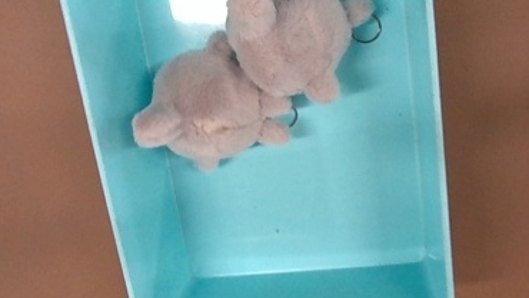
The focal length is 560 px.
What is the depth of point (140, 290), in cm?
43.3
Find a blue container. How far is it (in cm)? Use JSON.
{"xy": [310, 241], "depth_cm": 50.3}
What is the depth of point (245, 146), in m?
0.44
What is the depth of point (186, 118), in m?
0.40
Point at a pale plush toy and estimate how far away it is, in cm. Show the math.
Pixel: (206, 112)
Endpoints: (162, 68), (243, 151)
Size in the image = sqrt((243 - 162)^2 + (151 - 68)^2) = 116 px
Real size: about 8.8 cm
Distance = focal length * real size / size in the image = 560 * 8.8 / 116 = 42.5 cm
